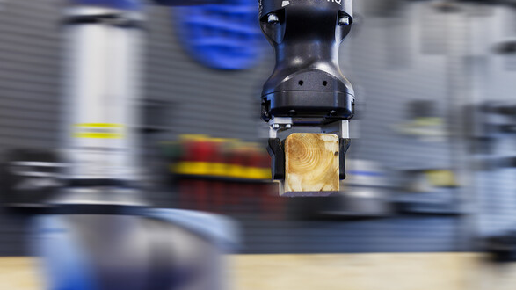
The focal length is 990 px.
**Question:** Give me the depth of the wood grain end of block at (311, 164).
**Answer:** 32.4 in.

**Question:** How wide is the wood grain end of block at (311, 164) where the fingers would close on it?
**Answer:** 1.8 in.

